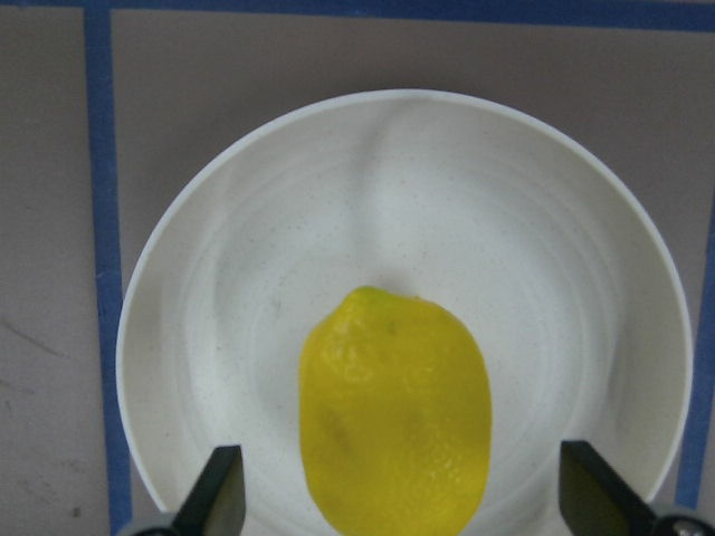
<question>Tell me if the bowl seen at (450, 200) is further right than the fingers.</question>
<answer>Yes.</answer>
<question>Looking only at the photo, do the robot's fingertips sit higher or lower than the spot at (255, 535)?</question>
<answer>Higher.</answer>
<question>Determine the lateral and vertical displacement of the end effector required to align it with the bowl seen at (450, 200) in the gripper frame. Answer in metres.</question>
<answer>0.021 metres to the right, then 0.079 metres up.</answer>
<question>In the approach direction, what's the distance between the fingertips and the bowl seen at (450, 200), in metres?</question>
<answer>0.039 metres.</answer>
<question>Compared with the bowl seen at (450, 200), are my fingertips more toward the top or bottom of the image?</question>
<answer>Bottom.</answer>
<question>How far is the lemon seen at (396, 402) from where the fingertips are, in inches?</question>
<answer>1.1 inches.</answer>
